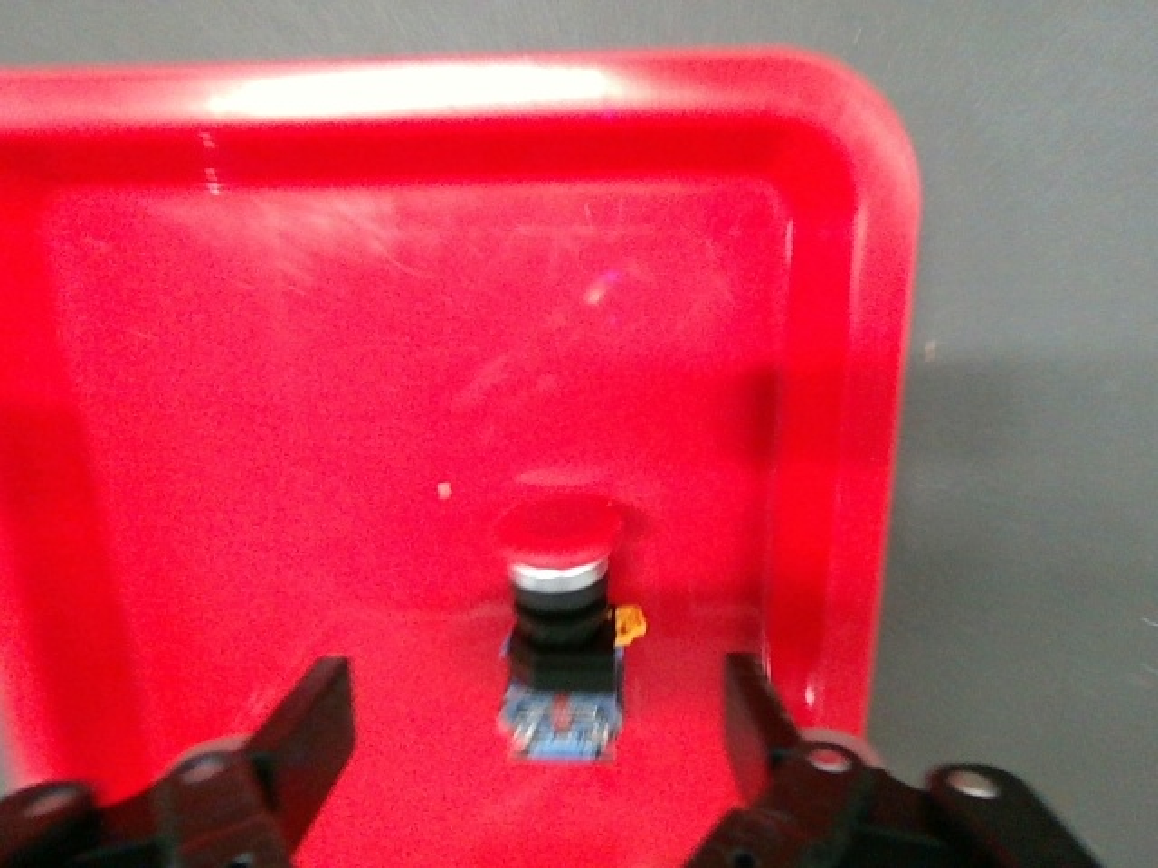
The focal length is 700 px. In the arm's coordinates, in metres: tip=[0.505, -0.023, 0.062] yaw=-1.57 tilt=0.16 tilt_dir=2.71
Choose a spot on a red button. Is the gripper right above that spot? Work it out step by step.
Red button: at (560, 541)
Where the gripper would land: (555, 638)
Gap right in the picture ≈ 0.002 m
Gap up in the picture ≈ 0.027 m
Picture right, in the arm's axes = (cos(yaw), sin(yaw)) = (cos(-1.57), sin(-1.57)) = (0.001, -1.000)
Picture up, in the arm's axes = (-sin(yaw), cos(yaw)) = (1.000, 0.001)
Move = gap right × picture right + gap up × picture up = 0.002 × (0.001, -1.000) + 0.027 × (1.000, 0.001) = (0.027, -0.002) m
New position = tip + move = (0.505, -0.023) + (0.027, -0.002) = (0.532, -0.025) m
Length of the move = √(0.027² + (-0.002)²) = 0.027 m
Lined up (within 0.02 m)? 0.027 ≥ 0.02, so no
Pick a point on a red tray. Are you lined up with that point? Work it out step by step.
Red tray: at (272, 362)
Where the gripper would land: (555, 638)
Gap right in the picture ≈ -0.086 m
Gap up in the picture ≈ 0.075 m
Picture right, in the arm's axes = (cos(yaw), sin(yaw)) = (cos(-1.57), sin(-1.57)) = (0.001, -1.000)
Picture up, in the arm's axes = (-sin(yaw), cos(yaw)) = (1.000, 0.001)
Move = gap right × picture right + gap up × picture up = -0.086 × (0.001, -1.000) + 0.075 × (1.000, 0.001) = (0.075, 0.086) m
New position = tip + move = (0.505, -0.023) + (0.075, 0.086) = (0.580, 0.063) m
Length of the move = √(0.075² + 0.086²) = 0.114 m
Lined up (within 0.02 m)? 0.114 ≥ 0.02, so no
